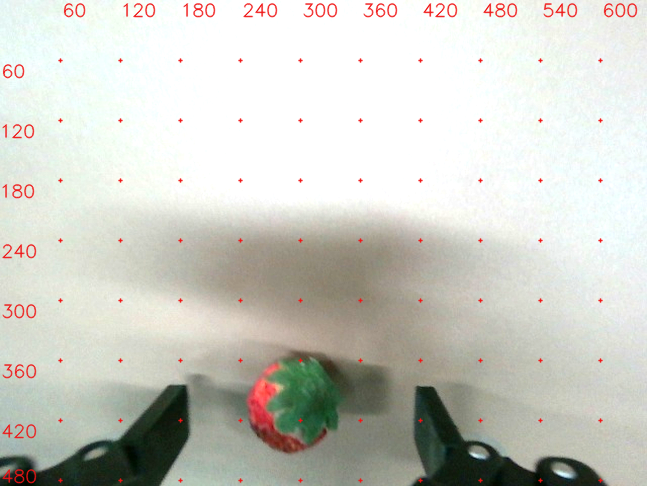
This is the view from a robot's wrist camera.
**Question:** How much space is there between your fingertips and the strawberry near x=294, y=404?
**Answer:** 3.0 cm

